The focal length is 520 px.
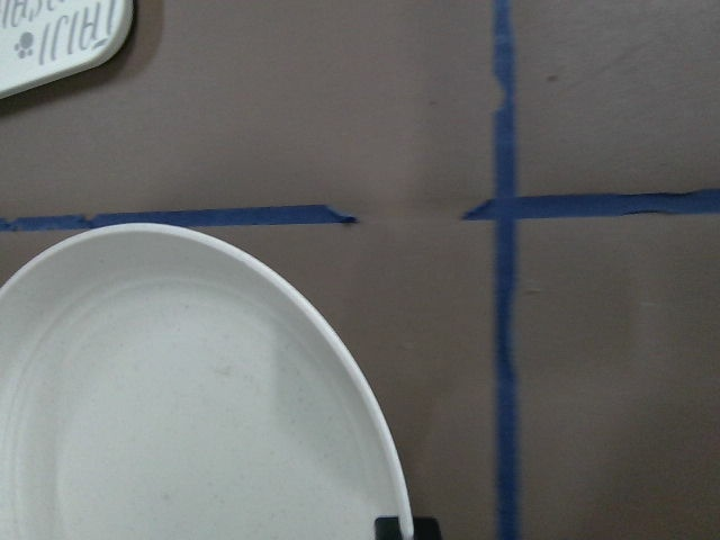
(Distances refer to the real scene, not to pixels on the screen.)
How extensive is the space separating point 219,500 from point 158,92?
24.3 centimetres

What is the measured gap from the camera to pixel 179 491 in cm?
20.8

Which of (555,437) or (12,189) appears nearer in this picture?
(555,437)

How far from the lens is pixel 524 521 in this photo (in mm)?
228

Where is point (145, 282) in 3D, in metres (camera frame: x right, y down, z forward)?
(-0.085, 0.006, 0.204)

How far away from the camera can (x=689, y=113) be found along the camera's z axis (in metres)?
0.21

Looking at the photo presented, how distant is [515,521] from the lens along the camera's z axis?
0.23 m

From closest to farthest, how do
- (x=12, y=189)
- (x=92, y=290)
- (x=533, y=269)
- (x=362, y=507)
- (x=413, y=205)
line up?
(x=362, y=507) < (x=92, y=290) < (x=533, y=269) < (x=413, y=205) < (x=12, y=189)

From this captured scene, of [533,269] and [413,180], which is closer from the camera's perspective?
[533,269]

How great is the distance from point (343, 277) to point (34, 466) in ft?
0.54

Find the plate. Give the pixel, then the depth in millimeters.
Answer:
[168, 394], 209 millimeters

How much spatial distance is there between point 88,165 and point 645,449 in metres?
0.35

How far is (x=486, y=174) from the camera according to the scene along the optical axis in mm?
242

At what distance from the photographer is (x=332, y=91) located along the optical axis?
275 millimetres

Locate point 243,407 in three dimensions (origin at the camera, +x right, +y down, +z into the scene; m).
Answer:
(-0.045, 0.053, 0.197)

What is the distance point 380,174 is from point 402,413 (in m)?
0.12

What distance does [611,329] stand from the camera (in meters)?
0.22

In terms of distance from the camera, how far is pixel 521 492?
0.23m
